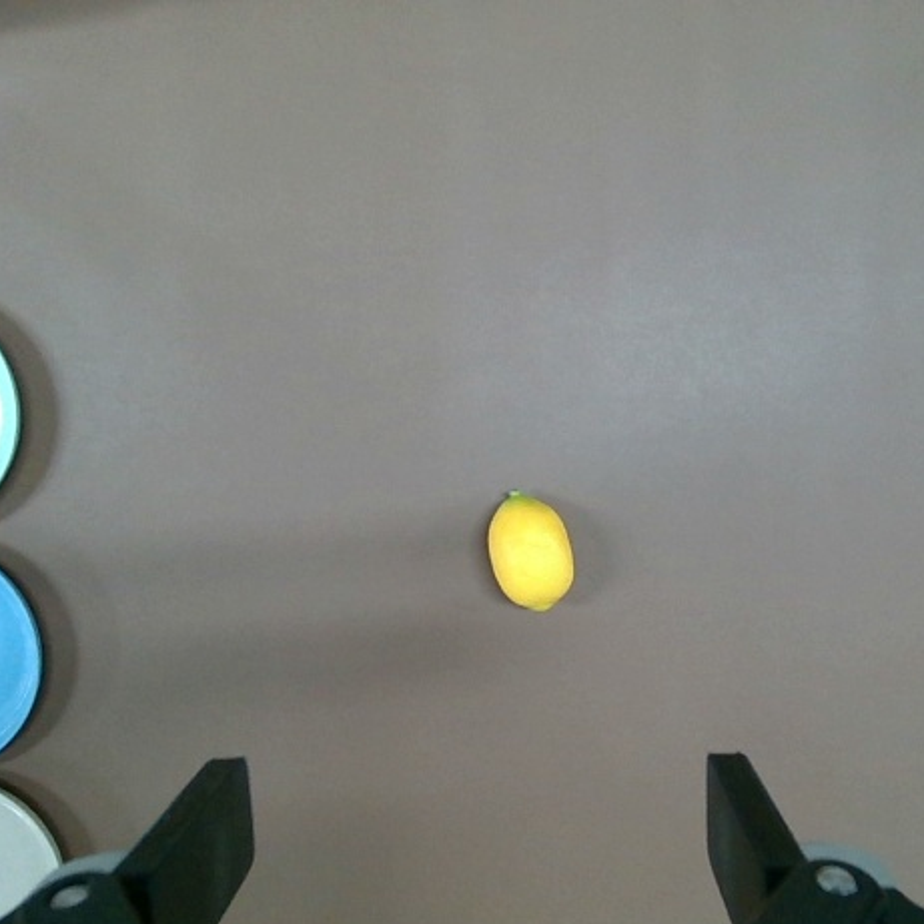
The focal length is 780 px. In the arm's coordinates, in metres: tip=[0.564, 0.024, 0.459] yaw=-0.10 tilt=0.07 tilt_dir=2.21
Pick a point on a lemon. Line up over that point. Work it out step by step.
Lemon: pixel (530, 546)
Going straight down, the gripper lands at: (537, 529)
Offset right in the picture ≈ -0.006 m
Offset up in the picture ≈ -0.012 m
Picture right, in the arm's axes = (cos(yaw), sin(yaw)) = (cos(-0.10), sin(-0.10)) = (0.995, -0.100)
Picture up, in the arm's axes = (-sin(yaw), cos(yaw)) = (0.100, 0.995)
Move = offset right × picture right + offset up × picture up = -0.006 × (0.995, -0.100) + (-0.012) × (0.100, 0.995) = (-0.007, -0.011) m
Target = tip + move = (0.564, 0.024) + (-0.007, -0.011) = (0.557, 0.013) m
Length of the move = √((-0.007)² + (-0.011)²) = 0.013 m
Lined up to begin with (within 0.02 m)? 0.013 < 0.02, so yes
